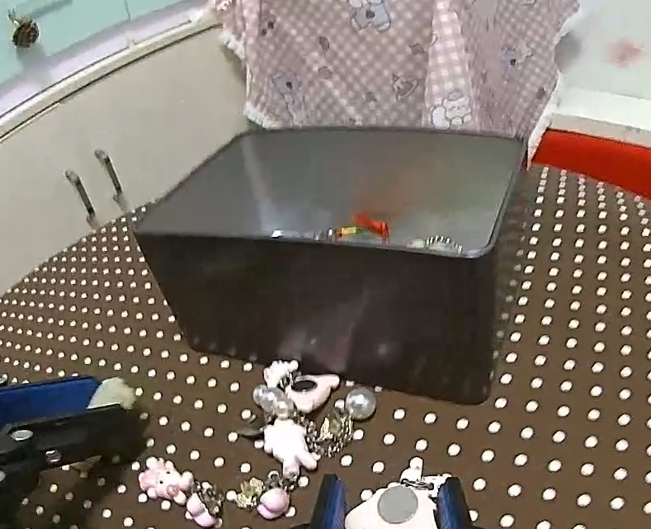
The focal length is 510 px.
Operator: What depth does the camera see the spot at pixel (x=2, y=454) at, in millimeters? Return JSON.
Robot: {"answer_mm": 124}
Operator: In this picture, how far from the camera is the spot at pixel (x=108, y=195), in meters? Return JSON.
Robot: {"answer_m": 0.858}
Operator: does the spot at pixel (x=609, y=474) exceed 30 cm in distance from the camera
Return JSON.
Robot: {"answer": false}
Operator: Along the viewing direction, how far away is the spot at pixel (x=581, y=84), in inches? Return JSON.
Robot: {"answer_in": 54.0}
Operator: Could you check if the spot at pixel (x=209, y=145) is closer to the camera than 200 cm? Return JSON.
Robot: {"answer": true}
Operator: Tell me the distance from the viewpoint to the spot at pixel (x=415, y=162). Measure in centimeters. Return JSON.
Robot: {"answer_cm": 23.1}
